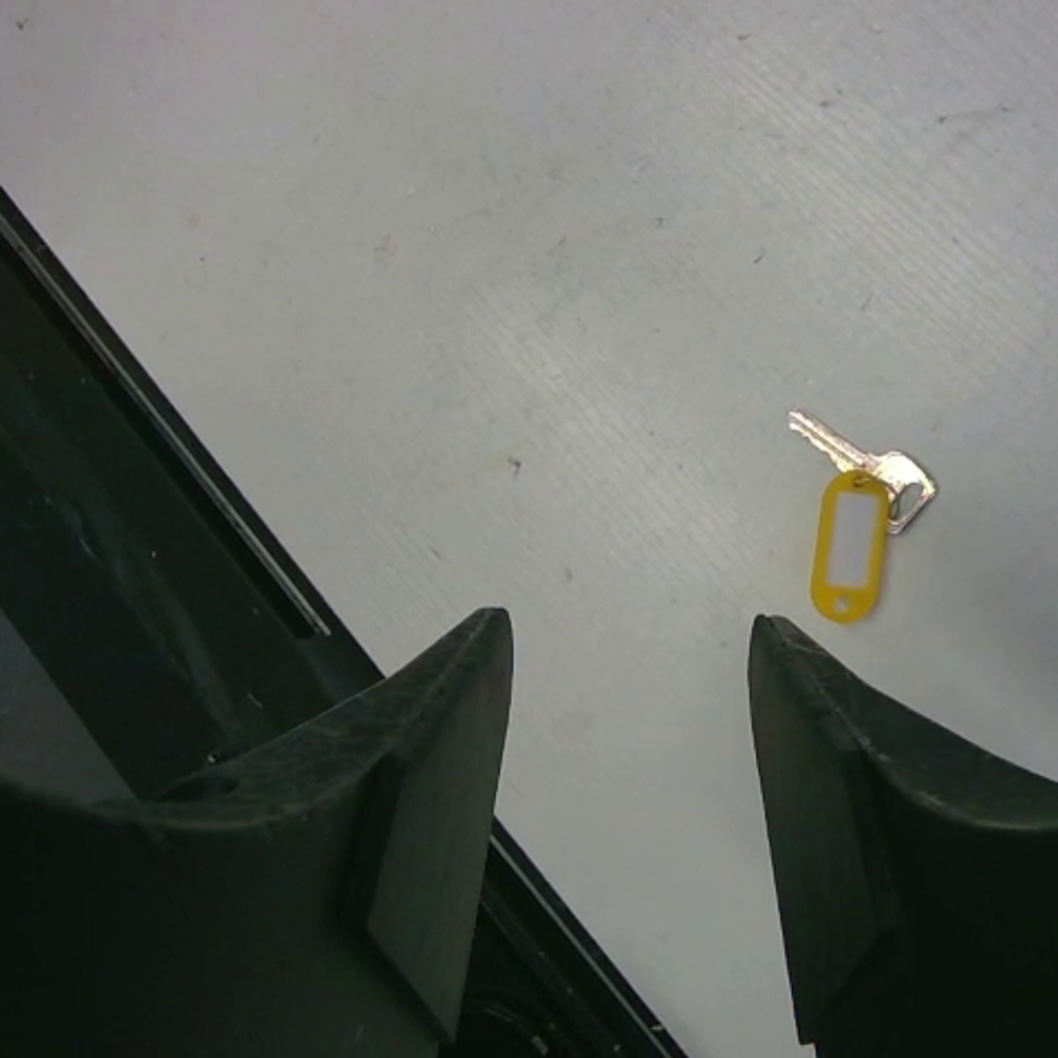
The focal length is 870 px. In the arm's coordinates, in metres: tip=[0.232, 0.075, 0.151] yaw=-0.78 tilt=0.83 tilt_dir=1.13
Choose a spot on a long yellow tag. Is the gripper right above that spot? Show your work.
Long yellow tag: at (854, 530)
Spot straight below the gripper: (792, 538)
Offset right in the image: about 0.021 m
Offset up in the image: about 0.006 m
Image right, in the arm's axes = (cos(yaw), sin(yaw)) = (cos(-0.78), sin(-0.78)) = (0.711, -0.703)
Image up, in the arm's axes = (-sin(yaw), cos(yaw)) = (0.703, 0.711)
Move = offset right * image right + offset up * image up = 0.021 * (0.711, -0.703) + 0.006 * (0.703, 0.711) = (0.019, -0.010) m
New position = tip + move = (0.232, 0.075) + (0.019, -0.010) = (0.251, 0.065) m
Length of the move = sqrt(0.019^2 + (-0.010)^2) = 0.021 m
Lined up (within 0.02 m)? 0.021 >= 0.02, so no
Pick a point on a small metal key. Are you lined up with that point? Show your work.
Small metal key: at (902, 474)
Spot straight below the gripper: (792, 538)
Offset right in the image: about 0.035 m
Offset up in the image: about 0.022 m
Image right, in the arm's axes = (cos(yaw), sin(yaw)) = (cos(-0.78), sin(-0.78)) = (0.711, -0.703)
Image up, in the arm's axes = (-sin(yaw), cos(yaw)) = (0.703, 0.711)
Move = offset right * image right + offset up * image up = 0.035 * (0.711, -0.703) + 0.022 * (0.703, 0.711) = (0.040, -0.009) m
New position = tip + move = (0.232, 0.075) + (0.040, -0.009) = (0.272, 0.066) m
Length of the move = sqrt(0.040^2 + (-0.009)^2) = 0.041 m
Lined up (within 0.02 m)? 0.041 >= 0.02, so no
